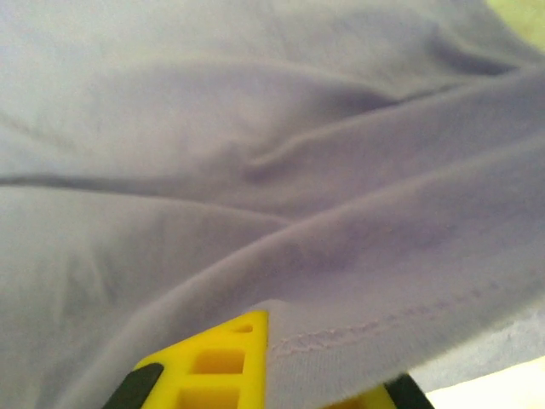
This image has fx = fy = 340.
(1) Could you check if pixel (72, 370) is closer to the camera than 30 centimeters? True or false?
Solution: true
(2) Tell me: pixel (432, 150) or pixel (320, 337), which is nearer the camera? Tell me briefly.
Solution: Going with pixel (320, 337).
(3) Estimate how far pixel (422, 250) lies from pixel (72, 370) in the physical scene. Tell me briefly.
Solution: Just about 18.8 centimeters.
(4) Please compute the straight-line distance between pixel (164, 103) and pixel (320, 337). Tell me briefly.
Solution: roughly 18.6 centimeters
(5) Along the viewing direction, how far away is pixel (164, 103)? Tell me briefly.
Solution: Estimated at 21.4 centimeters.
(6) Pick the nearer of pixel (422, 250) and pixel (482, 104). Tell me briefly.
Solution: That's pixel (422, 250).
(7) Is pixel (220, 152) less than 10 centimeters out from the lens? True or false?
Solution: false
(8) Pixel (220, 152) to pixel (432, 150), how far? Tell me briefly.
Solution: I get 12.7 centimeters.
